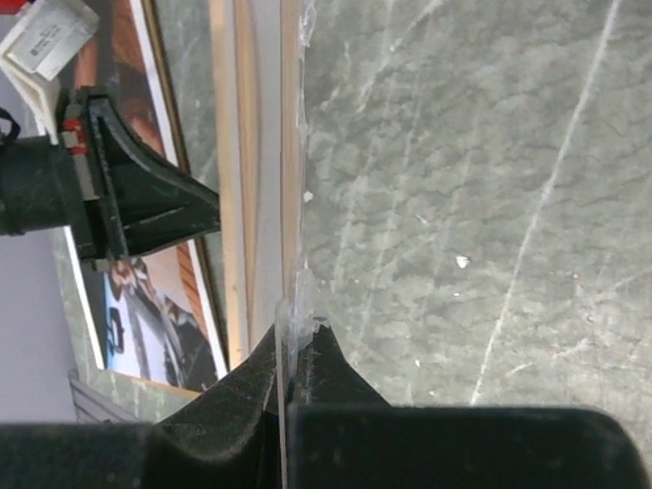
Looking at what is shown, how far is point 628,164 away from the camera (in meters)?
0.214

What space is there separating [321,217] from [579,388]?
0.556 ft

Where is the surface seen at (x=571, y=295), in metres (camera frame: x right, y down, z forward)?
(0.104, 0.022, 0.241)

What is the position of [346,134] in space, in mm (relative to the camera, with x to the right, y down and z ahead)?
(11, -60, 317)

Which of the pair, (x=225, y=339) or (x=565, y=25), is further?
(x=225, y=339)

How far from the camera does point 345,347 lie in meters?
0.355

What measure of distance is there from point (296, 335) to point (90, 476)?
9.2cm

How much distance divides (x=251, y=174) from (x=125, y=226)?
0.283ft

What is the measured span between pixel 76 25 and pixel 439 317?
238 millimetres

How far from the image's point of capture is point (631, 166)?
8.43 inches

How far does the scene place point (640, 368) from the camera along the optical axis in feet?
0.742

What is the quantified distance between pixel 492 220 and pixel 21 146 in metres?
0.258

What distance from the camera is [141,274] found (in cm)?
54.0

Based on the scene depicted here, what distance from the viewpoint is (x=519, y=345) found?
0.866 feet

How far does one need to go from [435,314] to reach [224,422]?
0.230m

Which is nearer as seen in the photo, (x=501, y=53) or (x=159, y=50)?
(x=501, y=53)

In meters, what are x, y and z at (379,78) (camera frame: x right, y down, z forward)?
(0.027, -0.084, 0.292)

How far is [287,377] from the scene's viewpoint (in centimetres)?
9.8

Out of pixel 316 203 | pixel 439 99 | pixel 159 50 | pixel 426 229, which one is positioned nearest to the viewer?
pixel 439 99

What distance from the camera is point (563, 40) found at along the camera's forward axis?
0.730 ft

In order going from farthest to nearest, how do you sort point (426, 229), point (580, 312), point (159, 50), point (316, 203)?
point (159, 50)
point (316, 203)
point (426, 229)
point (580, 312)

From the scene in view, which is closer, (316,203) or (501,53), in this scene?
(501,53)

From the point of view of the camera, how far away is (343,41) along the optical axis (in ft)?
0.996
